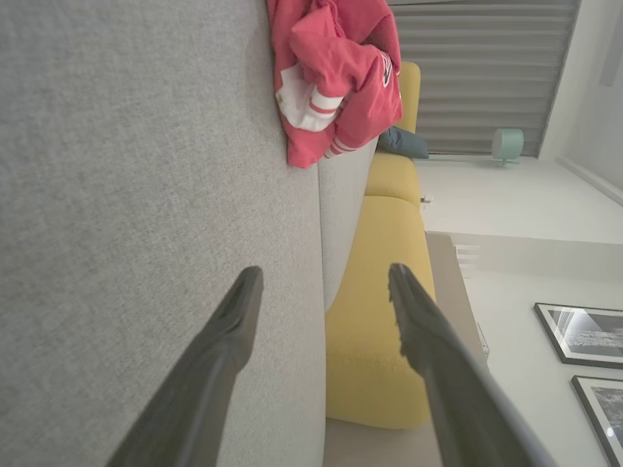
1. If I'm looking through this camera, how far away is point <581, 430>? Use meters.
1.13 meters
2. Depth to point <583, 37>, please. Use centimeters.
286 centimeters
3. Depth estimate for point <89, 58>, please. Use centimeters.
11 centimeters
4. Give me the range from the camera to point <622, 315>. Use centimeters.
162 centimeters
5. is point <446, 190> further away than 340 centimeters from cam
No
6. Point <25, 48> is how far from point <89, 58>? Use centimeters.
2 centimeters
